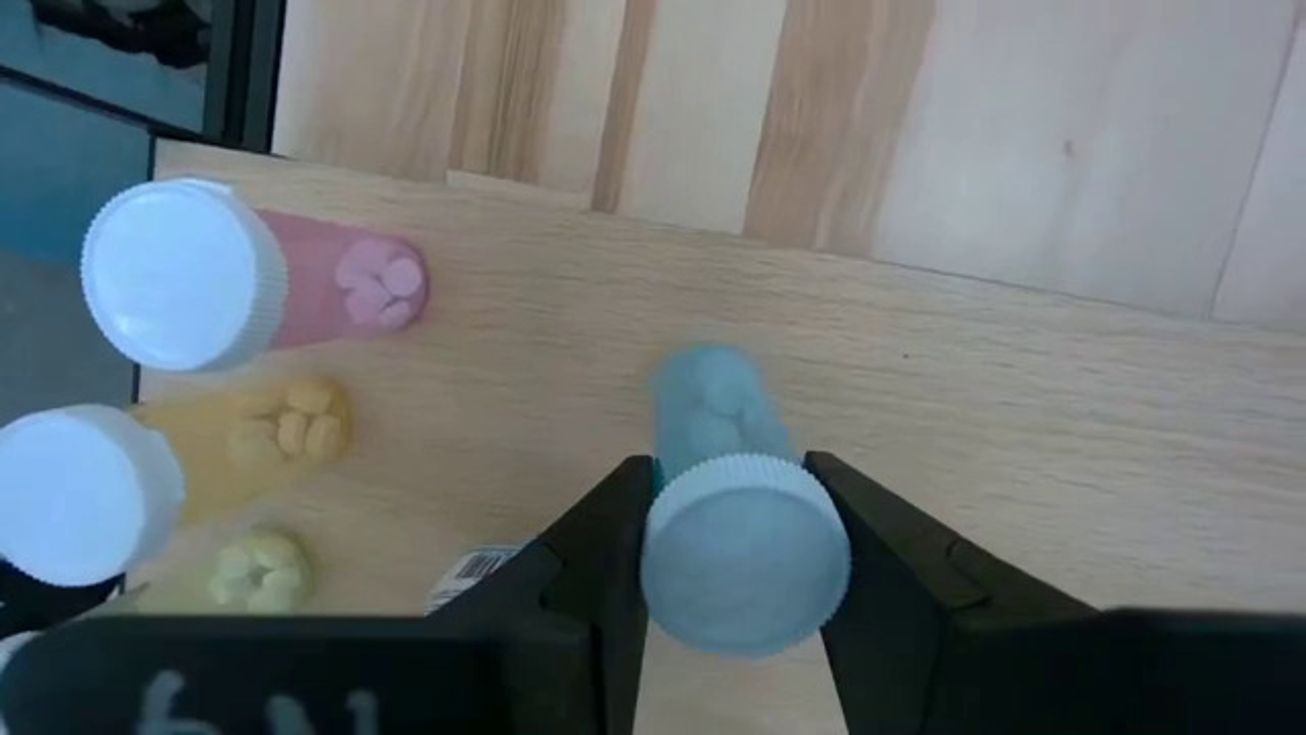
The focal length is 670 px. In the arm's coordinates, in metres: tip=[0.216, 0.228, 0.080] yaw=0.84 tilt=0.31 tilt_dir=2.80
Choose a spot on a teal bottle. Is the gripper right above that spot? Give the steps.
Teal bottle: pixel (729, 509)
Going straight down, the gripper lands at: (726, 486)
Gap right in the picture ≈ 0.001 m
Gap up in the picture ≈ 0.005 m, ignoring height (the point only appears below the landing spot because of the viewpoint)
Picture right, in the arm's axes = (cos(yaw), sin(yaw)) = (cos(0.84), sin(0.84)) = (0.667, 0.745)
Picture up, in the arm's axes = (-sin(yaw), cos(yaw)) = (-0.745, 0.667)
Move = gap right × picture right + gap up × picture up = 0.001 × (0.667, 0.745) + 0.005 × (-0.745, 0.667) = (-0.003, 0.004) m
Goal = tip + move = (0.216, 0.228) + (-0.003, 0.004) = (0.213, 0.232) m
Distance to move = √((-0.003)² + 0.004²) = 0.005 m
Lined up (within 0.02 m)? 0.005 < 0.02, so yes
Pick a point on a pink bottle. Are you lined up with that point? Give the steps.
Pink bottle: pixel (243, 280)
Going straight down, the gripper lands at: (726, 486)
Gap right in the picture ≈ -0.065 m
Gap up in the picture ≈ 0.033 m
Picture right, in the arm's axes = (cos(yaw), sin(yaw)) = (cos(0.84), sin(0.84)) = (0.667, 0.745)
Picture up, in the arm's axes = (-sin(yaw), cos(yaw)) = (-0.745, 0.667)
Move = gap right × picture right + gap up × picture up = -0.065 × (0.667, 0.745) + 0.033 × (-0.745, 0.667) = (-0.068, -0.026) m
Goal = tip + move = (0.216, 0.228) + (-0.068, -0.026) = (0.148, 0.202) m
Distance to move = √((-0.068)² + (-0.026)²) = 0.073 m
Lined up (within 0.02 m)? 0.073 ≥ 0.02, so no
